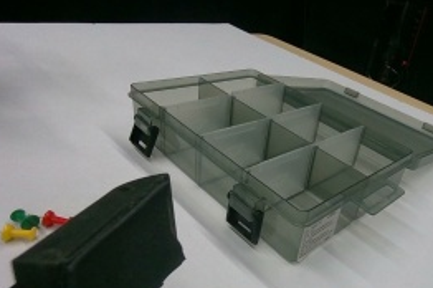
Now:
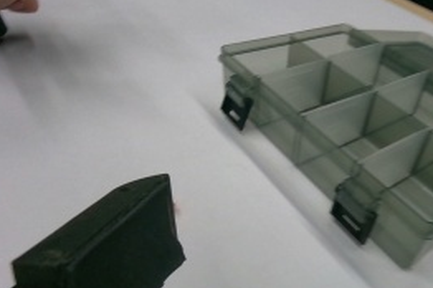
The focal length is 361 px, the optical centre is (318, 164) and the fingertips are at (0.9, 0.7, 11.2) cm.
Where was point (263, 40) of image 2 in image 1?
[173, 80]
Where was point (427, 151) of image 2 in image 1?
[316, 166]
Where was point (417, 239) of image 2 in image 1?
[297, 229]
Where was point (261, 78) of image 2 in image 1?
[167, 108]
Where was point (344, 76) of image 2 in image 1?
[247, 110]
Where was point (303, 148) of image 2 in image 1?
[203, 166]
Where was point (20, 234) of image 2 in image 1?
out of view
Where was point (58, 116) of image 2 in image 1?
out of view
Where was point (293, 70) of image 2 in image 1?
[197, 102]
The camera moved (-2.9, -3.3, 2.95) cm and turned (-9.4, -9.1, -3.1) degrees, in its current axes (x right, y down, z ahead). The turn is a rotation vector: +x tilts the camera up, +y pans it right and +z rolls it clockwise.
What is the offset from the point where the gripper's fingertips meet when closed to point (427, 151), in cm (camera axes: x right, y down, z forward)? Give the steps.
Same point in image 1: (316, 166)
Lens distortion: small
Corrected for the turn = (316, 166) rotated by (9.4, 9.1, 3.1) degrees = (376, 107)
Disparity in x = 376 − 427 = -51 px
Pixels from centre = 376 − 318 = 58 px
Depth = (focal length × move right − pixels from centre × move ahead) ÷ disparity = (361 × (-2.9) − 58 × 2.95) ÷ (-51) = (-1046.9 − 171.1) ÷ (-51) = -1218 ÷ (-51) = 23.9 cm
Right of the camera = (x − centre x) × depth ÷ focal length = (427 − 318) × 23.9 ÷ 361 = 7.2 cm
Down from the camera = (y − centre y) × depth ÷ focal length = (151 − 164) × 23.9 ÷ 361 = -0.9 cm
Offset = (right, down, depth) − fingertips = (7.2, -0.9, 23.9) − (0.9, 0.7, 11.2) = (6.3, -1.6, 12.7) cm
If I closed now, would that point be between the fingertips? no
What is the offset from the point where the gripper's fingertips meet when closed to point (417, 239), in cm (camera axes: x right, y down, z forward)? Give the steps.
Same point in image 1: (297, 229)
Lens distortion: small
Corrected for the turn = (297, 229) rotated by (9.4, 9.1, 3.1) degrees = (353, 169)
Disparity in y = 169 − 239 = -70 px
Pixels from centre = 169 − 164 = 5 px
Depth = (focal length × move down − pixels from centre × move ahead) ÷ disparity = (361 × (-3.3) − 5 × 2.95) ÷ (-70) = (-1191.3 − 14.75) ÷ (-70) = -1206.05 ÷ (-70) = 17.2 cm
Right of the camera = (x − centre x) × depth ÷ focal length = (417 − 318) × 17.2 ÷ 361 = 4.7 cm
Down from the camera = (y − centre y) × depth ÷ focal length = (239 − 164) × 17.2 ÷ 361 = 3.6 cm
Offset = (right, down, depth) − fingertips = (4.7, 3.6, 17.2) − (0.9, 0.7, 11.2) = (3.8, 2.9, 6.0) cm
If I closed now, would that point be between the fingertips? no
